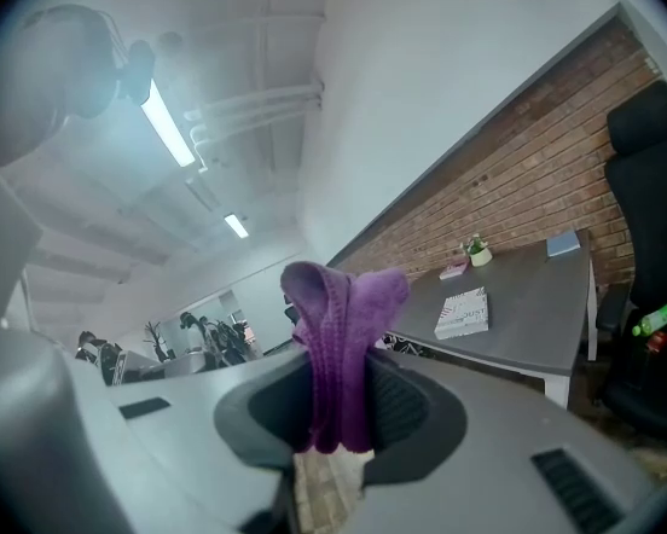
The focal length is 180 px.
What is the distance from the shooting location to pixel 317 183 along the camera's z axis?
2541mm

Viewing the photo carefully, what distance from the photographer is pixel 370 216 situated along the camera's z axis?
1.76 metres

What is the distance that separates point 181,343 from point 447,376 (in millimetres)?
5206

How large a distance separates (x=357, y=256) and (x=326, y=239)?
2.525 ft

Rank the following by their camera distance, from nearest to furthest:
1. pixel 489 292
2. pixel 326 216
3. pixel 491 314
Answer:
pixel 491 314
pixel 489 292
pixel 326 216

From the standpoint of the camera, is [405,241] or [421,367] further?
[405,241]

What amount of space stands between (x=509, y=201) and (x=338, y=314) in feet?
3.82

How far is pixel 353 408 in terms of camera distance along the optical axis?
0.292 feet

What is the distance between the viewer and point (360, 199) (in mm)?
1772

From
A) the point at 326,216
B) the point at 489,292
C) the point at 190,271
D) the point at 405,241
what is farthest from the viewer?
the point at 190,271

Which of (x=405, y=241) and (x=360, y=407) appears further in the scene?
(x=405, y=241)

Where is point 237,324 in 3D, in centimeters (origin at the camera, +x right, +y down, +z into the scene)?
(-237.5, 142.9, 416.2)

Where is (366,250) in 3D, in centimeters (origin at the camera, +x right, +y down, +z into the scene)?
(45.0, -22.1, 242.9)

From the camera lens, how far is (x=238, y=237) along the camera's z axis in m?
4.44

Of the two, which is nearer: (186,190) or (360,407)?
(360,407)

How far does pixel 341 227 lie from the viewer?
8.197 ft

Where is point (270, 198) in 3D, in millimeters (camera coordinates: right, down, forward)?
(-1287, -1363, 3434)

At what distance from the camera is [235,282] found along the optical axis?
168.75 inches

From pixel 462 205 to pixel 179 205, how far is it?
3.81 m

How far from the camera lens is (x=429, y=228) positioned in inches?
51.75

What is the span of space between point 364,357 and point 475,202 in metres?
1.23

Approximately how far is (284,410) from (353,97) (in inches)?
69.73

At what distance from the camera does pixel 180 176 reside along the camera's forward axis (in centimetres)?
165.6
